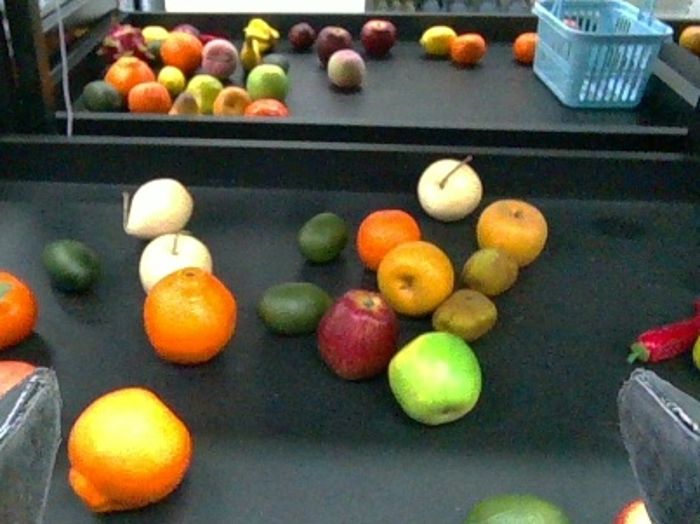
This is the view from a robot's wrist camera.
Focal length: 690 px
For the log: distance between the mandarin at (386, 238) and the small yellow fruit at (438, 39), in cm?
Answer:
105.8
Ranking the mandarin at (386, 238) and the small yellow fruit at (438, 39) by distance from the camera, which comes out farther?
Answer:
small yellow fruit
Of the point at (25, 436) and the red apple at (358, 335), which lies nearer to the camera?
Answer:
point at (25, 436)
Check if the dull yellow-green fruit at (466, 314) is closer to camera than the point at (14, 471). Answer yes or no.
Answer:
no
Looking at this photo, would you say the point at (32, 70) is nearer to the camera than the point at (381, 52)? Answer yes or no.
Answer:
yes
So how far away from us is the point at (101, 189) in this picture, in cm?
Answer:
102.1
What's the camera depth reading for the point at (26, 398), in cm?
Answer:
8.6
